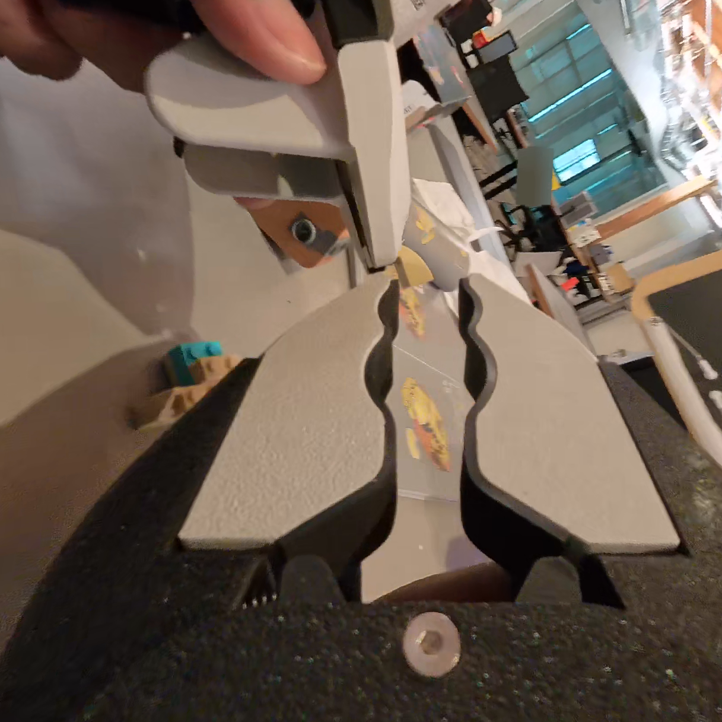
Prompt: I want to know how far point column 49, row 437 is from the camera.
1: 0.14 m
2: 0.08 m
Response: 1

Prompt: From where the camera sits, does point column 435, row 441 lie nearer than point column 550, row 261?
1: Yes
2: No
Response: 1

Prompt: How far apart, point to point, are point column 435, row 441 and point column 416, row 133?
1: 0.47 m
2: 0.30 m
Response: 1

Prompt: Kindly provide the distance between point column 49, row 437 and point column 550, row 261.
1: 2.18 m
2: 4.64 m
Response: 2

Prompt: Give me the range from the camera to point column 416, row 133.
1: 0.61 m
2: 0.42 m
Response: 1

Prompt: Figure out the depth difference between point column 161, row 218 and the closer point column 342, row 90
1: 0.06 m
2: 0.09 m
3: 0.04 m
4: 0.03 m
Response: 2

